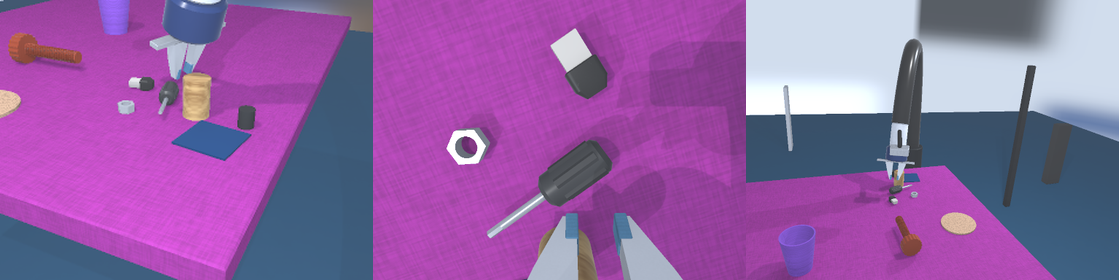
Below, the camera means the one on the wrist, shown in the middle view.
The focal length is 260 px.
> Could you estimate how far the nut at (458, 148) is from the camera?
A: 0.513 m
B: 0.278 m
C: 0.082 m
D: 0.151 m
D
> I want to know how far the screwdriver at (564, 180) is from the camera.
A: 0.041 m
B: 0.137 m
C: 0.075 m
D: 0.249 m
B
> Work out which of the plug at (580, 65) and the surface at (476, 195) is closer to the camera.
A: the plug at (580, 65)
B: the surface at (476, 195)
A
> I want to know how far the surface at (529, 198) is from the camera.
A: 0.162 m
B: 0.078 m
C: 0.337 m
A
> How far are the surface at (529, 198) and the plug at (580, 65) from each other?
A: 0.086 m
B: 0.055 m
A
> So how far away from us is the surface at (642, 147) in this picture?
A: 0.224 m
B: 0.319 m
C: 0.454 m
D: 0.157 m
D
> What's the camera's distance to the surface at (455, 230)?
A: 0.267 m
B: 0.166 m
B
